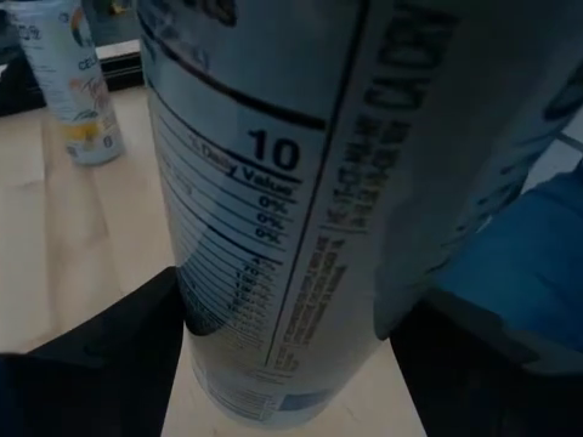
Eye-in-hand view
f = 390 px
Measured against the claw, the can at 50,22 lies left.
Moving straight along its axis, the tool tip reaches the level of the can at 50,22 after 25 cm.
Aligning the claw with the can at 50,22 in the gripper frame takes 18 cm to the left and 10 cm up.
